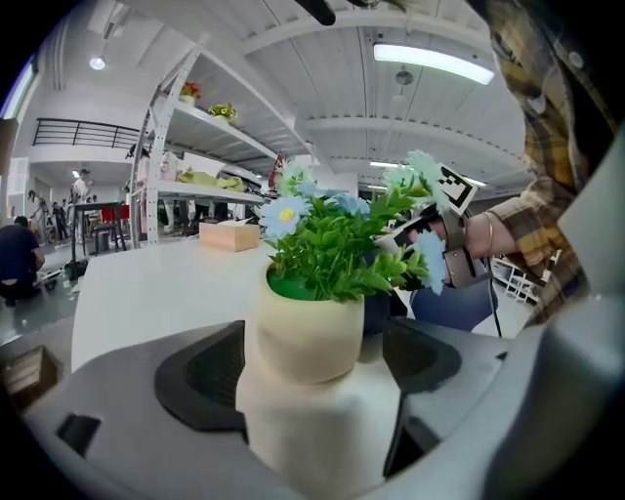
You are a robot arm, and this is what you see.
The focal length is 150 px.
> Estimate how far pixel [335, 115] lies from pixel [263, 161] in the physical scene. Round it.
~206 cm
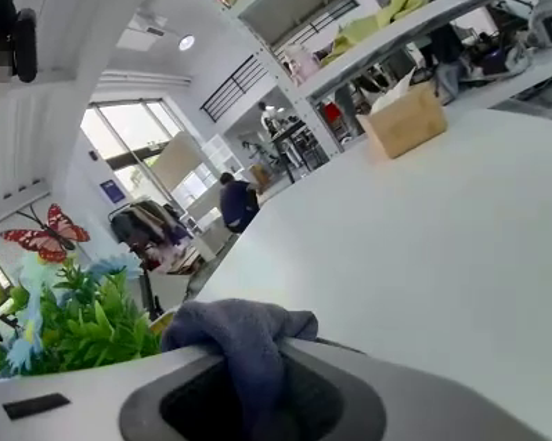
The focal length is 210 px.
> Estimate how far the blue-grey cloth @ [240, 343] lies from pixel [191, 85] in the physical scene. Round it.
~833 cm
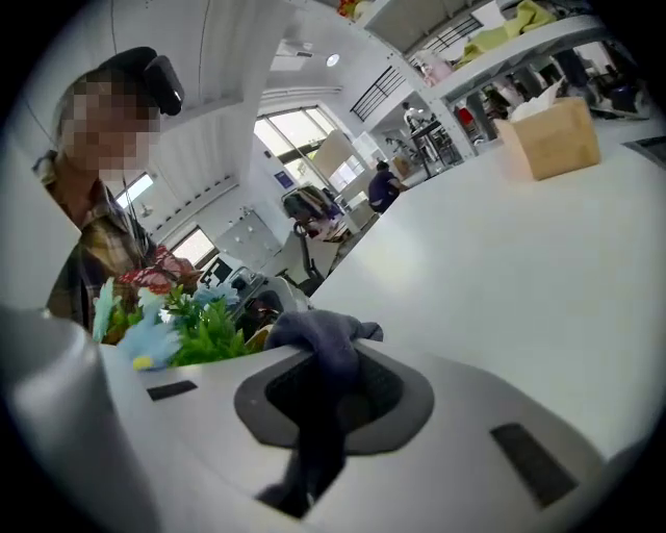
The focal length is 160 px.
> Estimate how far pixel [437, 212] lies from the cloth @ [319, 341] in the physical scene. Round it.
~31 cm
